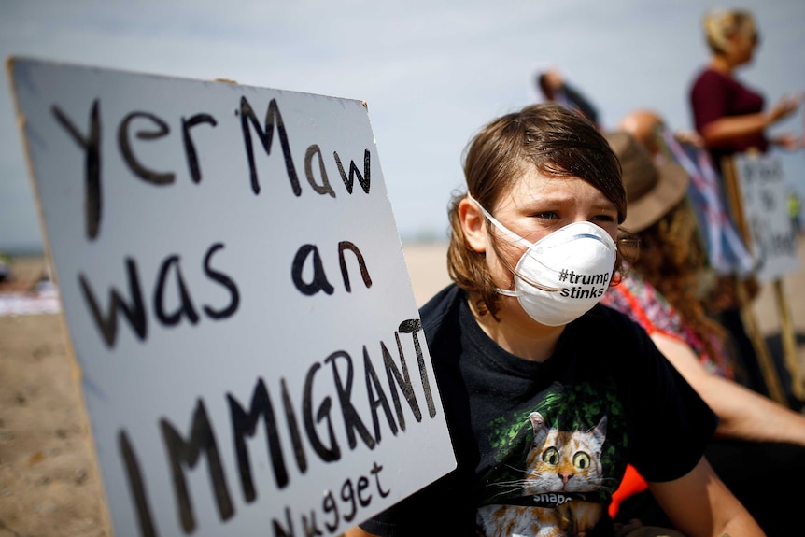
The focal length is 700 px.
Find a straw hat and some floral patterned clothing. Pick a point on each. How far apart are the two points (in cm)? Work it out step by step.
Straw hat: pixel (646, 182), depth ~ 135.1 cm
Floral patterned clothing: pixel (661, 318), depth ~ 118.0 cm
Offset in the image plane ~ 25.3 cm
Depth offset = 135.1 - 118.0 = 17.1 cm
Straight-line distance = sqrt(offset in the image plane**2 + depth offset**2) = sqrt(25.3**2 + 17.1**2) = 30.5 cm
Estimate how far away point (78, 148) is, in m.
0.621
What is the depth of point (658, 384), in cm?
91.6
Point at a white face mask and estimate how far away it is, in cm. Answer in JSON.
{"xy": [561, 271], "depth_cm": 83.5}
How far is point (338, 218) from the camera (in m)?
0.757
